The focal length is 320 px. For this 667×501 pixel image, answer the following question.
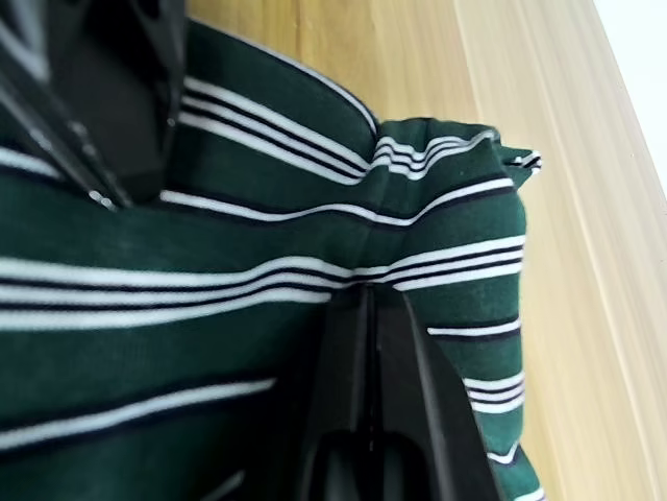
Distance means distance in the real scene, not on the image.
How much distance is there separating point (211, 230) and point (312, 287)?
3.0 cm

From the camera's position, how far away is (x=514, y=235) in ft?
0.321

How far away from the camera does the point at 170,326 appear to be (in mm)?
67

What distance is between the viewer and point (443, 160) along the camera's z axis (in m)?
0.106

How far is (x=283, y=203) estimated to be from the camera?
0.088 meters

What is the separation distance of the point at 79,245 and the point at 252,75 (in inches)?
2.27

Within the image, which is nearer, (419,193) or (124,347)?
(124,347)

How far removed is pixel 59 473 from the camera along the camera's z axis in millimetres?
51

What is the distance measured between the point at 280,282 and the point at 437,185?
0.061m

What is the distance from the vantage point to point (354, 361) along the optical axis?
6.4cm

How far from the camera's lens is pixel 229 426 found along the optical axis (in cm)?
6.9

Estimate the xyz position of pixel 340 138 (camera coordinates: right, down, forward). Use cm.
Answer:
(0.0, -4.0, 9.8)

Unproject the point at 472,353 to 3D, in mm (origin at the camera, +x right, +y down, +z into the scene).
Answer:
(40, 26, 97)

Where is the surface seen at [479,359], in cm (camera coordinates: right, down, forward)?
(4.3, 2.8, 9.7)

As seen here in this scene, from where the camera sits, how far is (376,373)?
0.062 m

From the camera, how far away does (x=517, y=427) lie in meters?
0.105

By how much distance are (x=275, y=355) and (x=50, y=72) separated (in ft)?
0.214

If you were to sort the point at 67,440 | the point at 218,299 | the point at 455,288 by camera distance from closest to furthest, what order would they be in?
1. the point at 67,440
2. the point at 218,299
3. the point at 455,288

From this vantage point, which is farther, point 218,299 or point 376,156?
point 376,156

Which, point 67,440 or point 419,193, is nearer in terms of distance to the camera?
point 67,440

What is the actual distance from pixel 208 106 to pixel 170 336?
0.055 m

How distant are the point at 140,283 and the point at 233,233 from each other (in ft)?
0.076

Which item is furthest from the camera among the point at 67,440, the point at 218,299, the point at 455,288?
the point at 455,288
